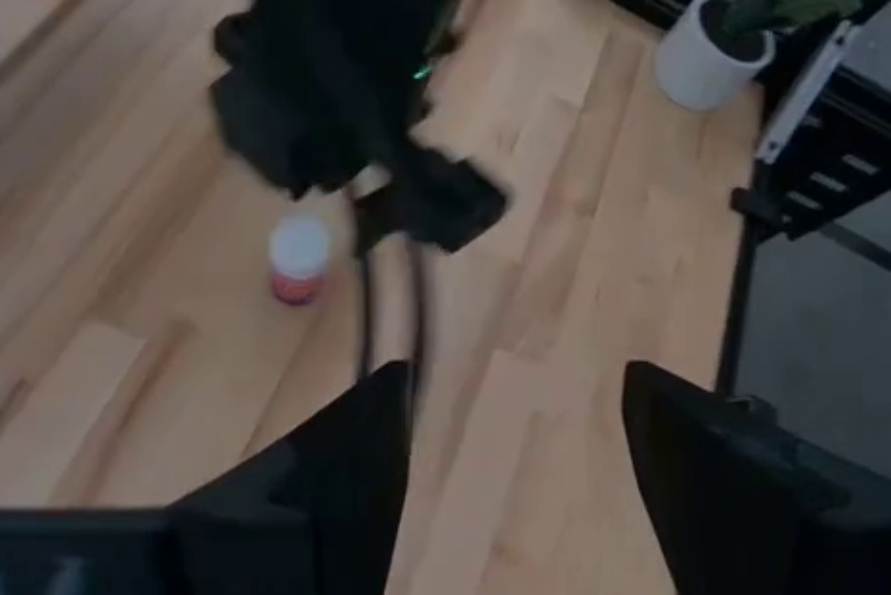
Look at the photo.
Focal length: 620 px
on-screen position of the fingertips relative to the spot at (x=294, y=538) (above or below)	above
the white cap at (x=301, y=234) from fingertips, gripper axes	left 12.0 cm; down 5.1 cm; forward 29.2 cm
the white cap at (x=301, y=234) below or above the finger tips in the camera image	above
